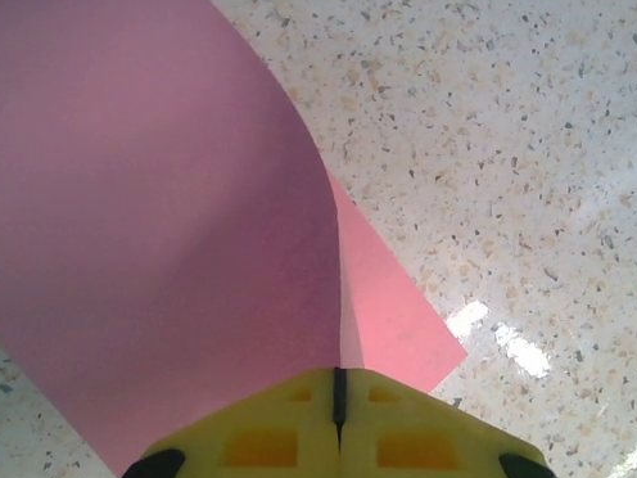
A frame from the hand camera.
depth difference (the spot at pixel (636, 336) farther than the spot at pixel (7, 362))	0.042 meters
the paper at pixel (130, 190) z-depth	0.141 meters
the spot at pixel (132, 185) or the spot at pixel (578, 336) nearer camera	The spot at pixel (132, 185)
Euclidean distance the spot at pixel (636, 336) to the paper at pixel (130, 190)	0.177 meters
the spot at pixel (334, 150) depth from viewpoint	0.153 meters
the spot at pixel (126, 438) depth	0.140 meters
